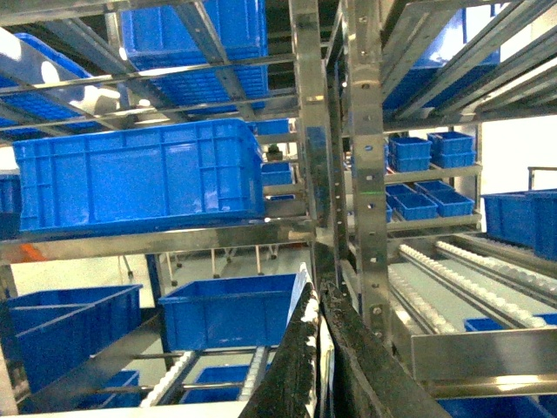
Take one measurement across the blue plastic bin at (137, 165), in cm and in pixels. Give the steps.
Physical size ≈ 17.2 cm
Endpoints: (134, 130), (144, 226)
Size in pixels = √((144 − 134)² + (226 − 130)²) = 97 px
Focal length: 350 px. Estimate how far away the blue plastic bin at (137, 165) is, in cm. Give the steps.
Depth = focal length × physical size / size in pixels = 350 × 17.2 / 97 = 62.1 cm
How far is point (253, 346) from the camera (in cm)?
113.0
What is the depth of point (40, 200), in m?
0.621
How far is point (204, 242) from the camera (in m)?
0.560
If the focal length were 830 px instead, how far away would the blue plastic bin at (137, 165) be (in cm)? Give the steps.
Depth = focal length × physical size / size in pixels = 830 × 17.2 / 97 = 147.2 cm
